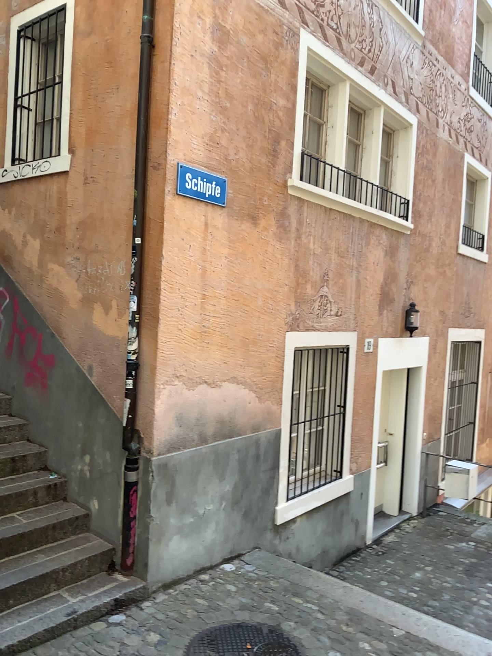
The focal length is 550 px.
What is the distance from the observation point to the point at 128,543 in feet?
12.5

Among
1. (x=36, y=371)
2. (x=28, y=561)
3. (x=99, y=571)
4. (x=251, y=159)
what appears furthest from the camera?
(x=36, y=371)

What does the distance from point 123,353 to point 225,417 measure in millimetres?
995

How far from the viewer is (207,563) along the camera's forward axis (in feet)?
14.0

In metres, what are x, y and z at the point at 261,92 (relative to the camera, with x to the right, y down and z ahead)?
(0.12, -1.89, 4.41)

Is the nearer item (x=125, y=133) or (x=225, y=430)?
(x=125, y=133)

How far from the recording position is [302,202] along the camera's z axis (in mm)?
4961

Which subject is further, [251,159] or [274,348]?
[274,348]

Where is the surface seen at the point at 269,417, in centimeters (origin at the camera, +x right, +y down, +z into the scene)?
(19, 81, 483)

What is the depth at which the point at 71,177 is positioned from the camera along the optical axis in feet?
14.3

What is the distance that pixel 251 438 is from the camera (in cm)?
464

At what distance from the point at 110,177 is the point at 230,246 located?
40.6 inches

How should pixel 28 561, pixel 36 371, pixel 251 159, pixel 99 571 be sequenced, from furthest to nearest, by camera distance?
pixel 36 371 > pixel 251 159 > pixel 99 571 > pixel 28 561

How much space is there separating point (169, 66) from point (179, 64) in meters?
0.16

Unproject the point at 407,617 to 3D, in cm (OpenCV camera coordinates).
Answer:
(109, 198, 370)

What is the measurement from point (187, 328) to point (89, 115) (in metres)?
1.86

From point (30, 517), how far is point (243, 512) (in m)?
1.70

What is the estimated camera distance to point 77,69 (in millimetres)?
4359

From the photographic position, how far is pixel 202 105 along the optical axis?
12.8ft

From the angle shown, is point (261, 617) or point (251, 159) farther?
point (251, 159)

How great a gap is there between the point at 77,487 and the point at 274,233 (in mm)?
2582

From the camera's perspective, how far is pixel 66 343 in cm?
436

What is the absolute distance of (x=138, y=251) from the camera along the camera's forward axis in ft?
12.6
